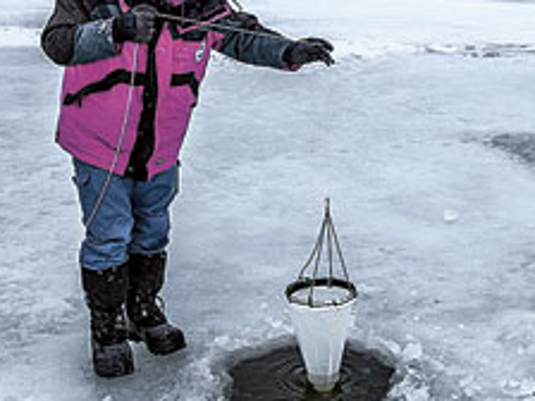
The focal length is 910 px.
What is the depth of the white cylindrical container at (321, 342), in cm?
279.9
